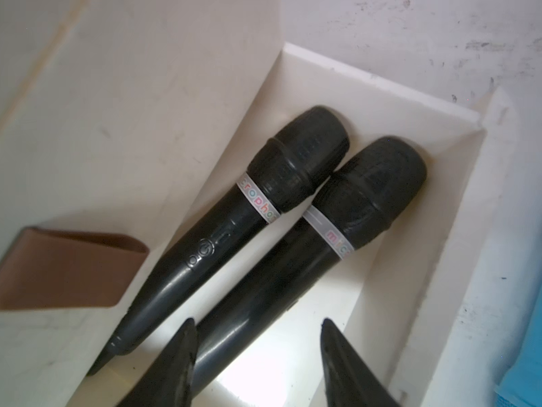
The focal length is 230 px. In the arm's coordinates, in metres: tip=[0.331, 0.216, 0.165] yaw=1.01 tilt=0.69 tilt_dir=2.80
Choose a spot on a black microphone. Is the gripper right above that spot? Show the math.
Black microphone: pixel (297, 158)
Going straight down, the gripper lands at: (270, 306)
Gap right in the image ≈ 0.019 m
Gap up in the image ≈ 0.083 m
Image right, in the arm's axes = (cos(yaw), sin(yaw)) = (cos(1.01), sin(1.01)) = (0.532, 0.847)
Image up, in the arm's axes = (-sin(yaw), cos(yaw)) = (-0.847, 0.532)
Move = gap right · image right + gap up · image up = 0.019 · (0.532, 0.847) + 0.083 · (-0.847, 0.532) = (-0.060, 0.060) m
Goal = tip + move = (0.331, 0.216) + (-0.060, 0.060) = (0.271, 0.276) m
Length of the move = √((-0.060)² + 0.060²) = 0.085 m
Lined up (within 0.02 m)? 0.085 ≥ 0.02, so no
